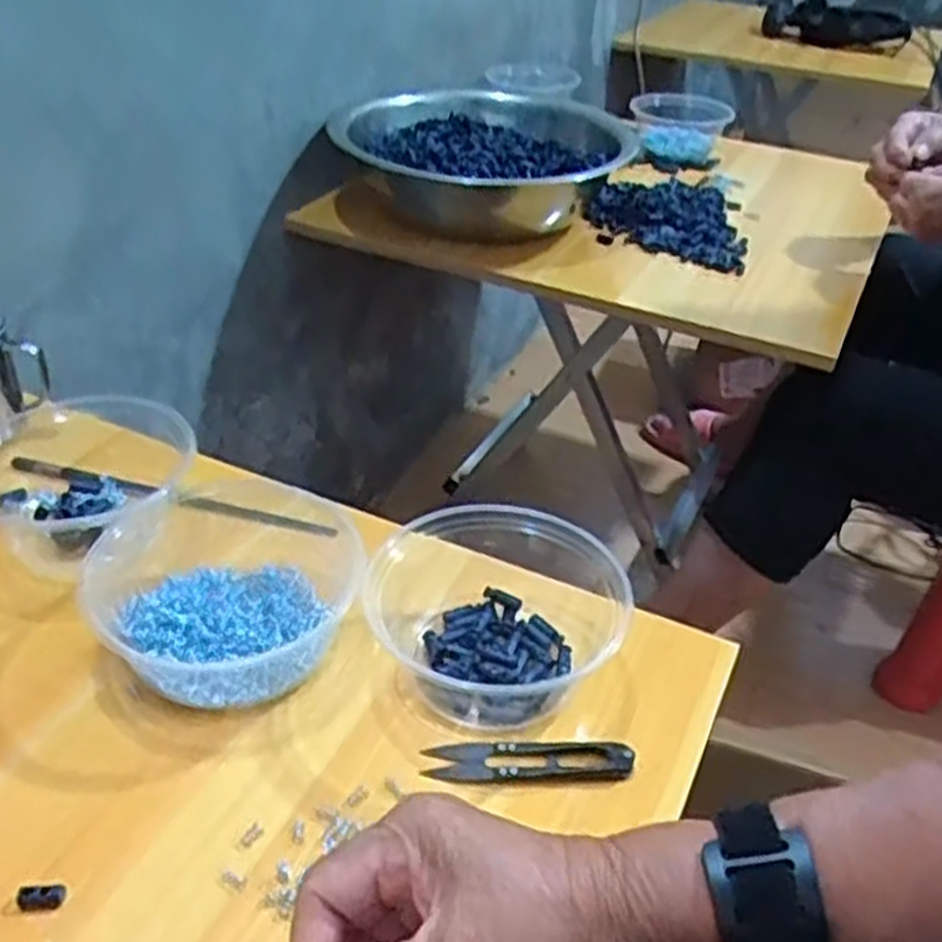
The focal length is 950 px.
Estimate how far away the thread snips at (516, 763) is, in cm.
46.9
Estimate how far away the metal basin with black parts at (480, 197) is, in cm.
102.7
